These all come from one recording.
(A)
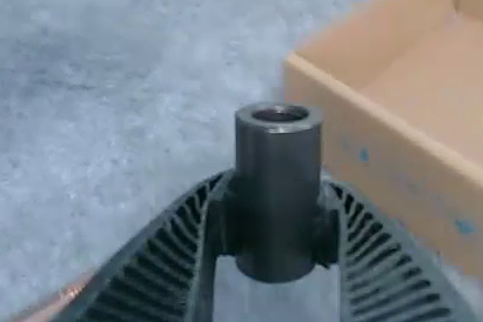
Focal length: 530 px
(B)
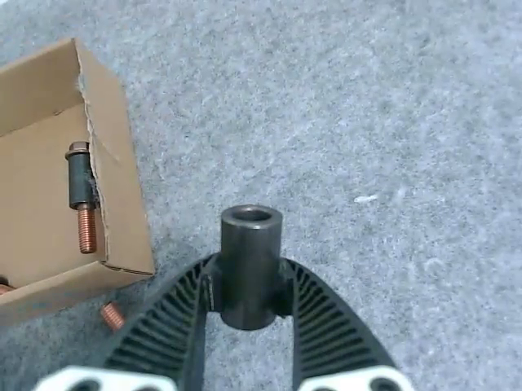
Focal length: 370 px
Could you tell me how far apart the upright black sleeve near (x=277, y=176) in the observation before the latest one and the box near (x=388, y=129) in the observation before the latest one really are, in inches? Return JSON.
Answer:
{"answer_in": 3.7}
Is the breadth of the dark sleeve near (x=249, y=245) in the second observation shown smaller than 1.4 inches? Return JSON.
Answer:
{"answer": true}
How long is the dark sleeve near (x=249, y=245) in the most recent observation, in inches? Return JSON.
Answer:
{"answer_in": 1.6}
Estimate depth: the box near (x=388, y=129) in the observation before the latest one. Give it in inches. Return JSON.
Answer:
{"answer_in": 7.5}
